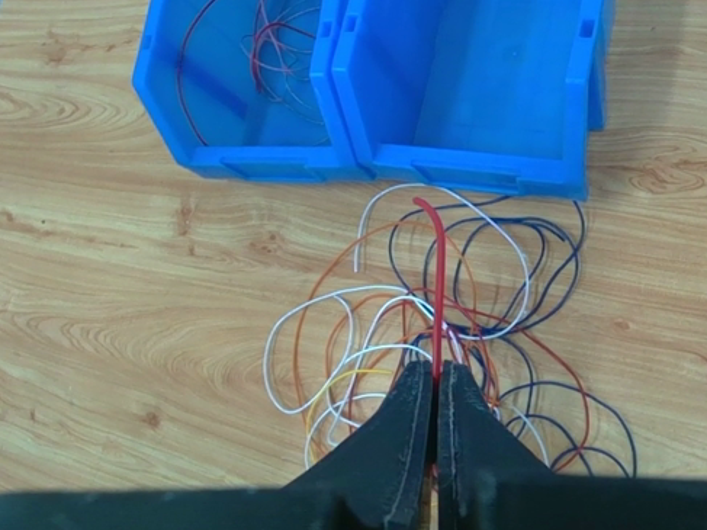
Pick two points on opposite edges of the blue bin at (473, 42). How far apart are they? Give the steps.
True size ≈ 15.9 cm
Edge pixels: (335, 52), (603, 81)
Apparent size = √((603 − 335)² + (81 − 52)²) = 270 px
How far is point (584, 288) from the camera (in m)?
0.415
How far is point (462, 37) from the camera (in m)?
0.475
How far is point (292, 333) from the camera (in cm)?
47.8
